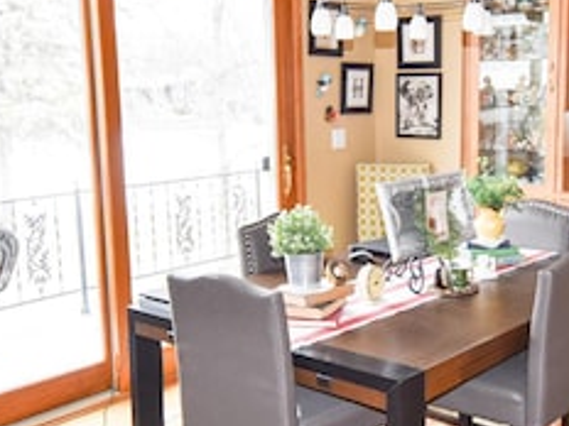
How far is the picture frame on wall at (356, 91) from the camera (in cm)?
494.1
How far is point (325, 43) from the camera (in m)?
4.641
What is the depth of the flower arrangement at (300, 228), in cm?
257.2
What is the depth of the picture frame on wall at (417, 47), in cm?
487.3
